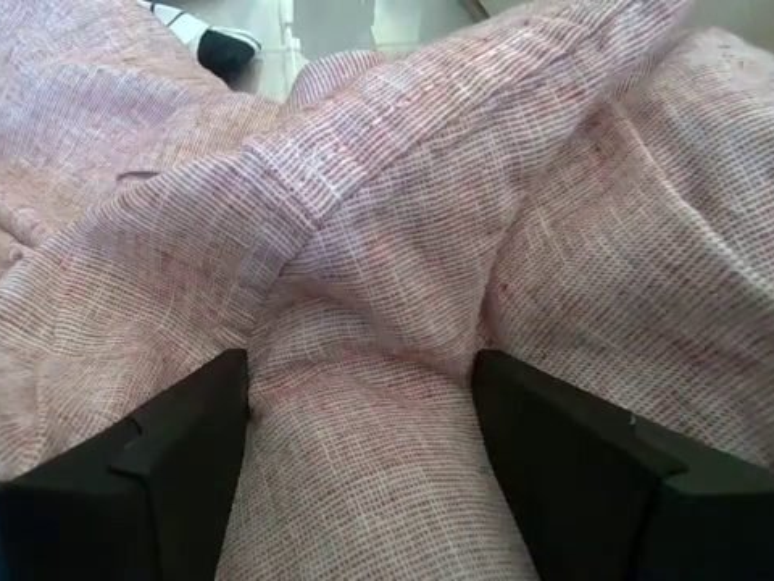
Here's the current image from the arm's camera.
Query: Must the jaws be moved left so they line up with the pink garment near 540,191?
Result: No.
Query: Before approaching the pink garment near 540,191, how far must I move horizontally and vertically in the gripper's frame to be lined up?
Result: Right: 3.5 cm; up: 3.8 cm.
